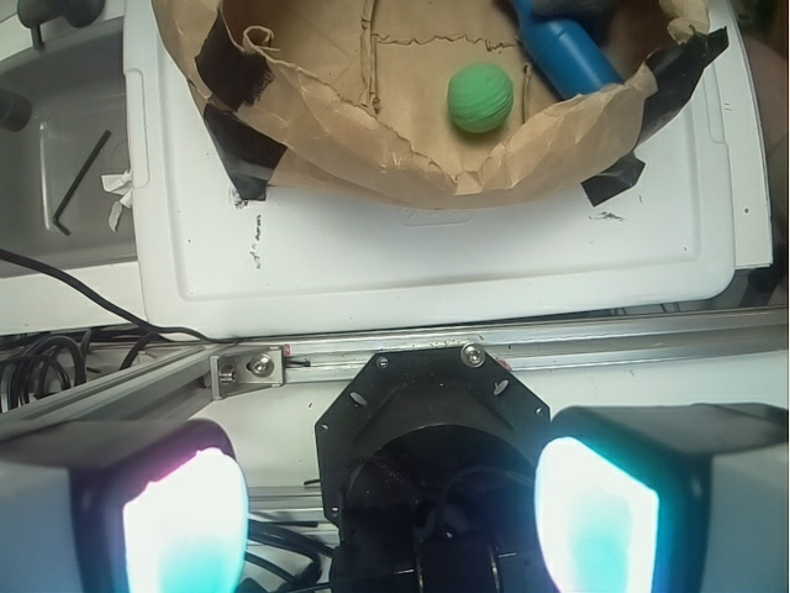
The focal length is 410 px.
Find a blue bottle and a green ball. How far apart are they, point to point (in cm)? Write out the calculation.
Blue bottle: at (563, 51), depth ~ 23.8 cm
Green ball: at (479, 98), depth ~ 24.4 cm
Difference across the image ~ 6.0 cm
Depth difference = 24.4 - 23.8 = 0.6 cm
Total distance = sqrt(difference across the image**2 + depth difference**2) = sqrt(6.0**2 + 0.6**2) = 6.0 cm
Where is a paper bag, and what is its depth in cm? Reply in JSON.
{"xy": [370, 148], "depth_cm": 15.9}
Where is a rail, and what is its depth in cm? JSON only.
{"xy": [333, 360], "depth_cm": 29.0}
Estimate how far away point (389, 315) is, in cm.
28.4
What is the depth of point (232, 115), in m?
0.186
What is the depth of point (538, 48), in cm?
24.7
